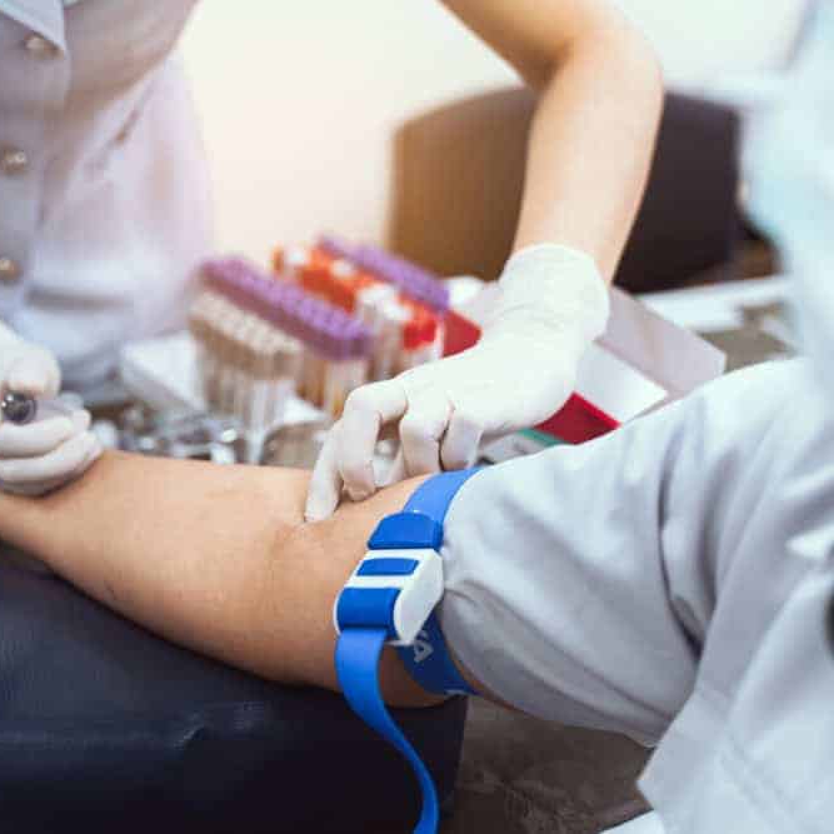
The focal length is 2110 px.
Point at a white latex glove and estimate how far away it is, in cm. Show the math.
Location: (473, 381)
Edge pixels: (305, 512), (603, 281)
Size in pixels = √((603 - 305)² + (512 - 281)²) = 377 px
Actual size ≈ 17.0 cm
Depth = focal length × actual size / size in pixels = 2110 × 17.0 / 377 = 95.1 cm
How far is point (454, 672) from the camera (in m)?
0.841
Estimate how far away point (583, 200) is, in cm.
104.2
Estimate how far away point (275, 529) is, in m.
0.915
